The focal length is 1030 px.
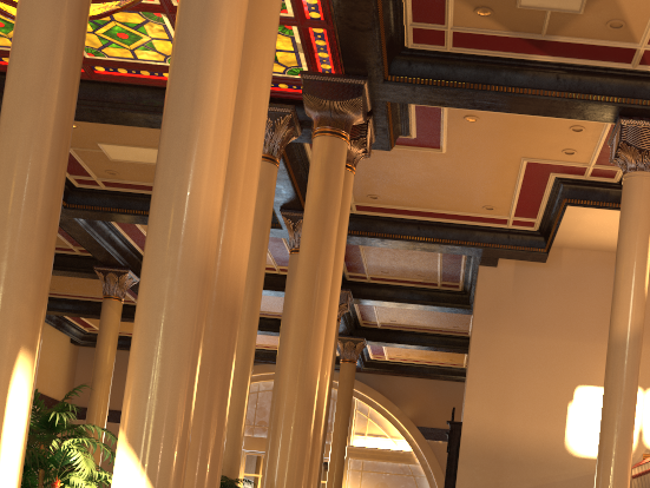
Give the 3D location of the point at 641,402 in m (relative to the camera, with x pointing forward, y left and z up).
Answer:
(15.09, -4.82, -2.34)

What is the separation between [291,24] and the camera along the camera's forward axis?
10359mm

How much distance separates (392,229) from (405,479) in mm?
12389

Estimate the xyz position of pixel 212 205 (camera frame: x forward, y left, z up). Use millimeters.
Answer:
(5480, 565, 178)

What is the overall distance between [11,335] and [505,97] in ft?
21.3

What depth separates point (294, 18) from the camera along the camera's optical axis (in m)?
10.3

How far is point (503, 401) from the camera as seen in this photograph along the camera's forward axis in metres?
15.5

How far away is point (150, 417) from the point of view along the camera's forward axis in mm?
5091

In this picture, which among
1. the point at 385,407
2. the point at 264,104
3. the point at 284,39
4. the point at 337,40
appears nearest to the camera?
the point at 264,104

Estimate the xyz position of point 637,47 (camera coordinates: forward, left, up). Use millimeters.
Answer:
(9843, -2882, 1807)

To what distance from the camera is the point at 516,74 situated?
10.5m

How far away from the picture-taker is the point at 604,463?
9.72 m

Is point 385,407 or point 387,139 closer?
point 387,139

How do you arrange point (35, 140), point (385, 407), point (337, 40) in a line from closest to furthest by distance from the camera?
1. point (35, 140)
2. point (337, 40)
3. point (385, 407)

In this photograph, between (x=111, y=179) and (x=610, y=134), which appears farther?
(x=111, y=179)

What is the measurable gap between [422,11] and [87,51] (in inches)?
149

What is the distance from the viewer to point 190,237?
5365 millimetres

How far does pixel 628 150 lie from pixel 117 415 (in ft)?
64.8

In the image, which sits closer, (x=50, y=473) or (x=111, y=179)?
(x=50, y=473)

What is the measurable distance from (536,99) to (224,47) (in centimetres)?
551

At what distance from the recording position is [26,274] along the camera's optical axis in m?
5.42

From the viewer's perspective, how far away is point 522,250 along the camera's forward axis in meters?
15.3

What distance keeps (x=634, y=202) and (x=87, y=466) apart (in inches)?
263
